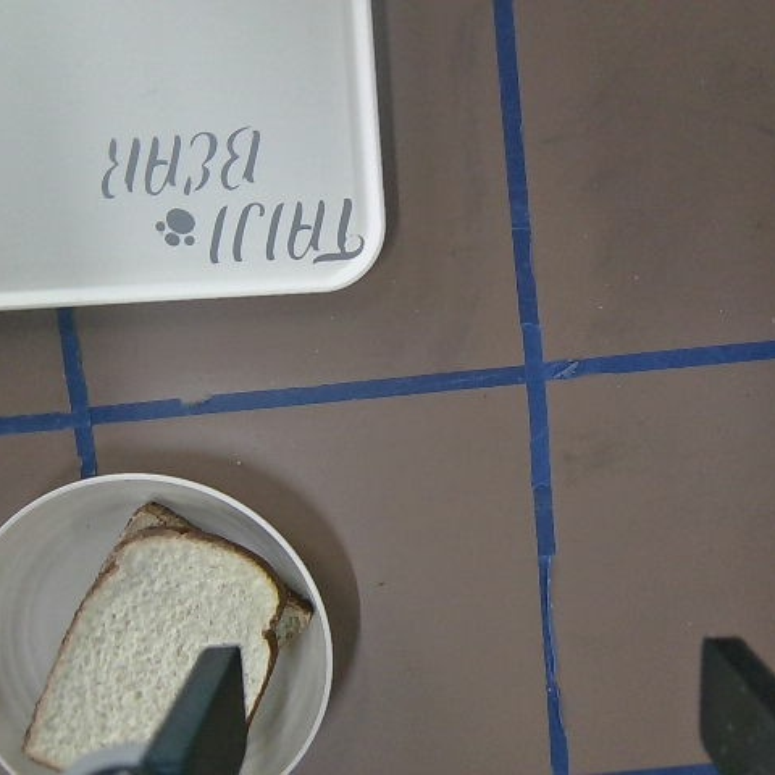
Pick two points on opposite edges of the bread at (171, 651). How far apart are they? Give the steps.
Physical size ≈ 12.5 cm
Endpoints: (118, 743), (233, 544)
Size in pixels = √((233 − 118)² + (743 − 544)²) = 230 px
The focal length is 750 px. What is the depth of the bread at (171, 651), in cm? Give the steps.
Distance = focal length × physical size / size in pixels = 750 × 12.5 / 230 = 40.8 cm
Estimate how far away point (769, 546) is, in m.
0.412
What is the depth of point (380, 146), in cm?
37.7
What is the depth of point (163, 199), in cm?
38.8
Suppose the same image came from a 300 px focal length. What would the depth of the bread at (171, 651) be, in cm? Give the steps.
Distance = focal length × physical size / size in pixels = 300 × 12.5 / 230 = 16.3 cm
